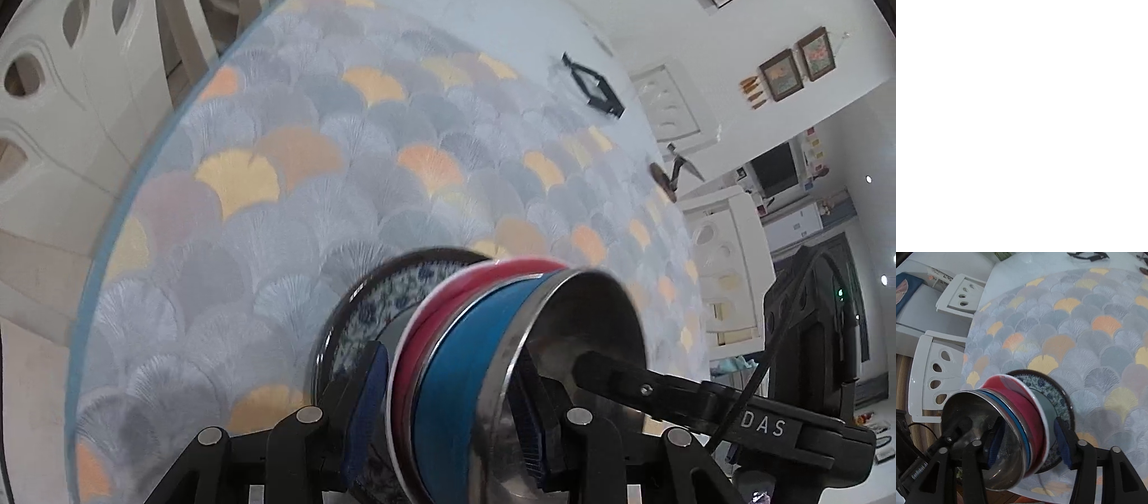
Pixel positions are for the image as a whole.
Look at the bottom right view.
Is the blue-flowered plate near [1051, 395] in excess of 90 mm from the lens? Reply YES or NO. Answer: YES
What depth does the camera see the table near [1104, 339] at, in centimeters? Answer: 15.6 cm
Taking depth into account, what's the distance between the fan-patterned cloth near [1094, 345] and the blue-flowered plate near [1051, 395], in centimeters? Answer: 11.1 cm
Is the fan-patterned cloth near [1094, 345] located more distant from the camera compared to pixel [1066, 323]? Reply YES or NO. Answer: NO
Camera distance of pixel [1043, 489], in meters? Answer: 0.155 m
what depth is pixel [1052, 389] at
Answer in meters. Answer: 0.166 m
